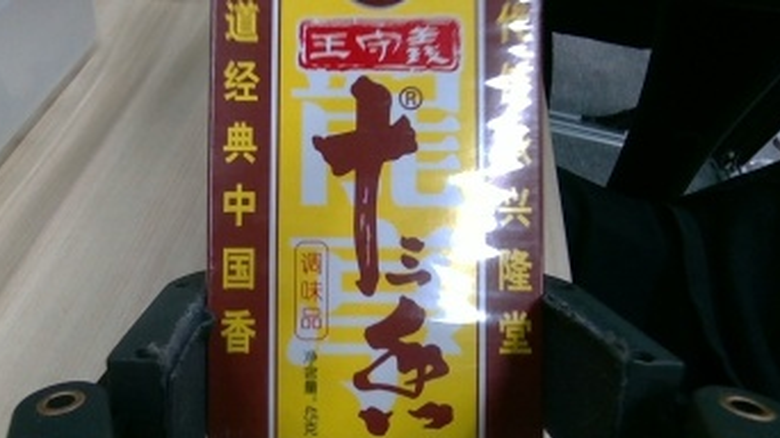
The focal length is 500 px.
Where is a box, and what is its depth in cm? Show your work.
Pixel: (375, 281)
Edges: (210, 222), (541, 222)
Size in the image = 541 − 210 = 331 px
Real size ≈ 5.7 cm
Distance = focal length × real size / size in the image = 500 × 5.7 / 331 = 8.6 cm
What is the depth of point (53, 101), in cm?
21.5
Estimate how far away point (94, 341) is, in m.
0.154
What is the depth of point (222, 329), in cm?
8.6
